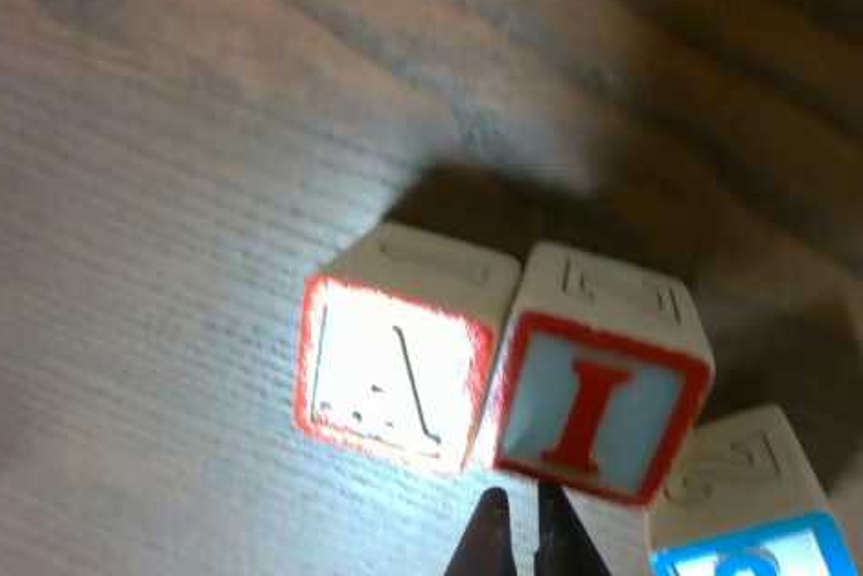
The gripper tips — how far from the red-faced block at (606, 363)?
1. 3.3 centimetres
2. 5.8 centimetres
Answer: 1
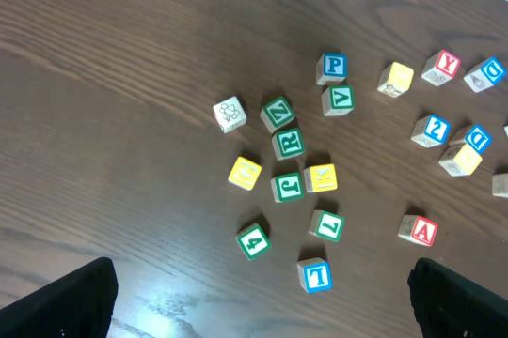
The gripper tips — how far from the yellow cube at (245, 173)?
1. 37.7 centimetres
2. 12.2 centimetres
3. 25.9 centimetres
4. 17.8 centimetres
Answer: 3
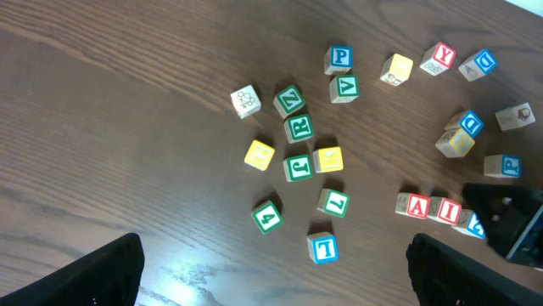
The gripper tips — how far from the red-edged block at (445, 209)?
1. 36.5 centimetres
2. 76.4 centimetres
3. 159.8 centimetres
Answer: 1
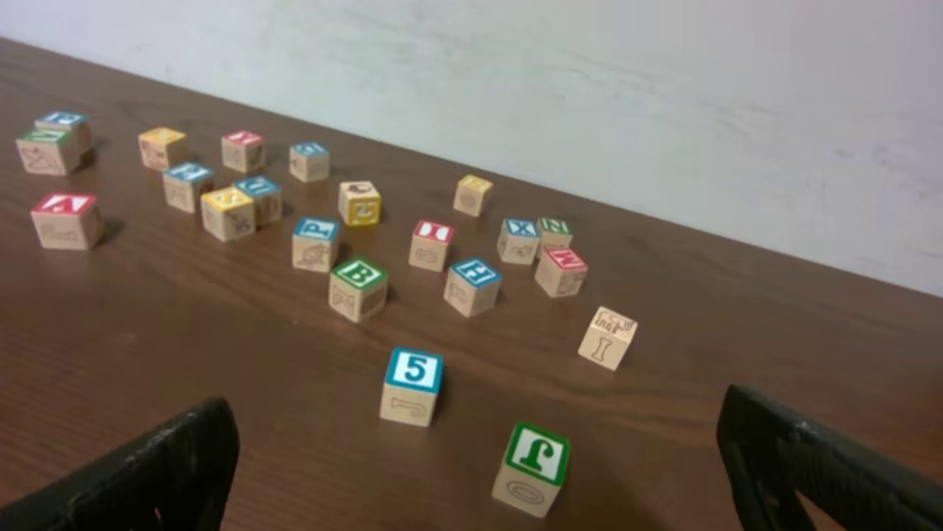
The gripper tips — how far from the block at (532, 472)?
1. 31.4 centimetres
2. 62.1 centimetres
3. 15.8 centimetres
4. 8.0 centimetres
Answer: 3
